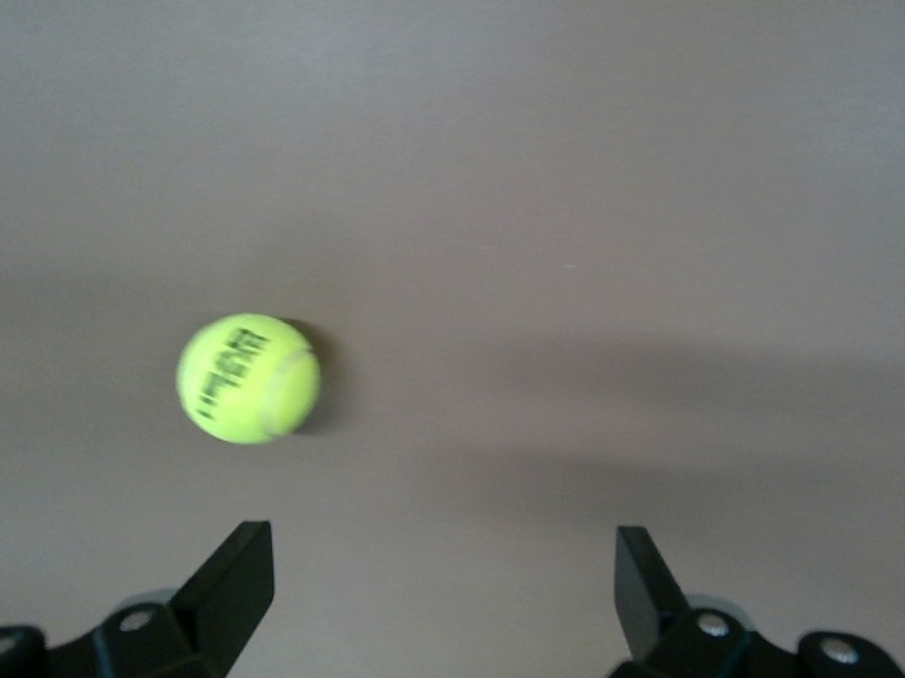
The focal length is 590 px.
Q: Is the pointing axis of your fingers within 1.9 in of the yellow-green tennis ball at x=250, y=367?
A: No
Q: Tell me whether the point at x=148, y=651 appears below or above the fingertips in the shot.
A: Below.
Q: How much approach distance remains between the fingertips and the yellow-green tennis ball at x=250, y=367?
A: Roughly 11.8 cm.
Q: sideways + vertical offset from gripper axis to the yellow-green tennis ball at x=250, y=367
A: Left by 10.1 cm / up by 2.6 cm.
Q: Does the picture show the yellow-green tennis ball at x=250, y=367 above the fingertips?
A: Yes.
